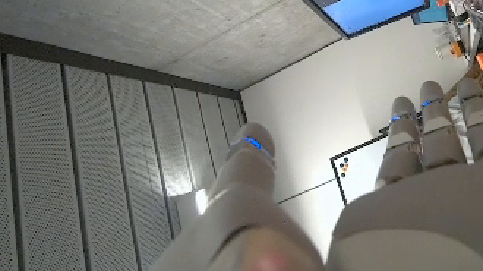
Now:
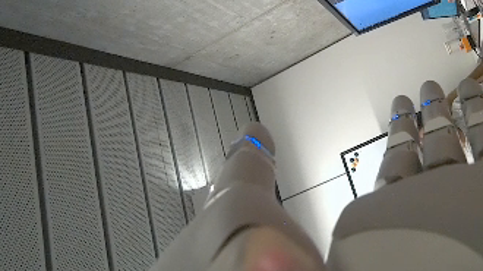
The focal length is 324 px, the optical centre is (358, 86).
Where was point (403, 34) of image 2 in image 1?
[393, 39]
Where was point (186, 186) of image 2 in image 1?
[171, 192]
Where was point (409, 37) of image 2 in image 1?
[399, 42]
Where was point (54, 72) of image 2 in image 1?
[33, 74]
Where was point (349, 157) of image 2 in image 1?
[338, 162]
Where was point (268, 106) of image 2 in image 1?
[258, 110]
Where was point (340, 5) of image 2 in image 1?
[329, 8]
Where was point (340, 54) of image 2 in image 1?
[330, 59]
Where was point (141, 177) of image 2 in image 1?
[123, 183]
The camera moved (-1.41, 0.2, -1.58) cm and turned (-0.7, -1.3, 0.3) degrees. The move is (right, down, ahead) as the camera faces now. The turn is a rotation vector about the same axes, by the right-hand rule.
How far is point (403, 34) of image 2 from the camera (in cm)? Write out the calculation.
Same point in image 1: (393, 39)
Lens distortion: small
With the camera's turn undone = (393, 39) rotated by (0.7, 1.3, -0.3) degrees = (400, 35)
Disparity in x = 400 - 403 = -3 px, too small to triangulate
Estimated depth ≈ 244.9 cm
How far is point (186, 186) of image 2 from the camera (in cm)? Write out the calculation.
Same point in image 1: (171, 192)
Lens distortion: small, but non-square pixels can throw off triangulation
Estimated depth ≈ 176.3 cm
